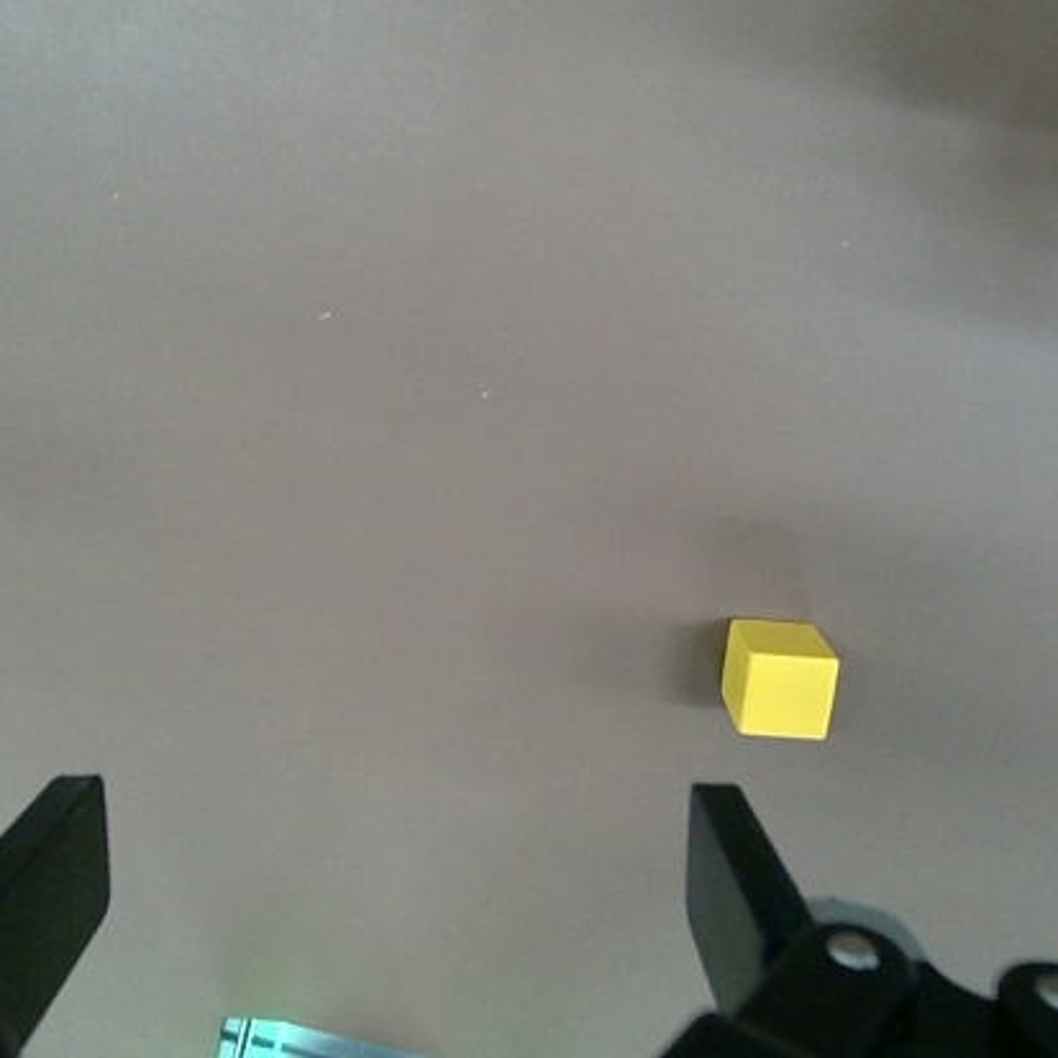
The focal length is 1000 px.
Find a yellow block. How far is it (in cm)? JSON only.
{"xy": [782, 677], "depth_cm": 54.6}
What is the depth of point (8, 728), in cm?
62.6
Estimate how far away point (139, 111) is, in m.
0.534
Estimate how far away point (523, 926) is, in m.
0.646
